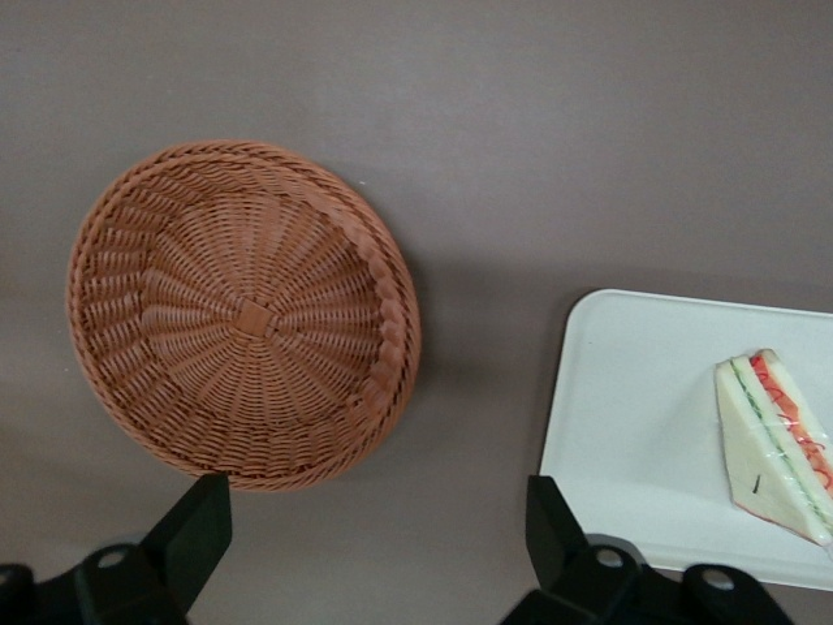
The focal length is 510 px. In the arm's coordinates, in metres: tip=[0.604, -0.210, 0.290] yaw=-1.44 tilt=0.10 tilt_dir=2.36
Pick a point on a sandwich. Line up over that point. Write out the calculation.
Sandwich: pixel (776, 443)
Going straight down, the gripper lands at: (430, 305)
Gap right in the image ≈ 0.276 m
Gap up in the image ≈ -0.098 m
Image right, in the arm's axes = (cos(yaw), sin(yaw)) = (cos(-1.44), sin(-1.44)) = (0.130, -0.991)
Image up, in the arm's axes = (-sin(yaw), cos(yaw)) = (0.991, 0.130)
Move = gap right × image right + gap up × image up = 0.276 × (0.130, -0.991) + (-0.098) × (0.991, 0.130) = (-0.061, -0.286) m
New position = tip + move = (0.604, -0.210) + (-0.061, -0.286) = (0.543, -0.496) m
Distance to move = √((-0.061)² + (-0.286)²) = 0.292 m
Lined up before the move (within 0.02 m)? 0.292 ≥ 0.02, so no
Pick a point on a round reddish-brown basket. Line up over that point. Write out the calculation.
Round reddish-brown basket: pixel (244, 315)
Going straight down, the gripper lands at: (430, 305)
Gap right in the image ≈ -0.163 m
Gap up in the image ≈ -0.008 m
Image right, in the arm's axes = (cos(yaw), sin(yaw)) = (cos(-1.44), sin(-1.44)) = (0.130, -0.991)
Image up, in the arm's axes = (-sin(yaw), cos(yaw)) = (0.991, 0.130)
Move = gap right × image right + gap up × image up = -0.163 × (0.130, -0.991) + (-0.008) × (0.991, 0.130) = (-0.029, 0.160) m
New position = tip + move = (0.604, -0.210) + (-0.029, 0.160) = (0.575, -0.050) m
Distance to move = √((-0.029)² + 0.160²) = 0.163 m
Lined up before the move (within 0.02 m)? 0.163 ≥ 0.02, so no
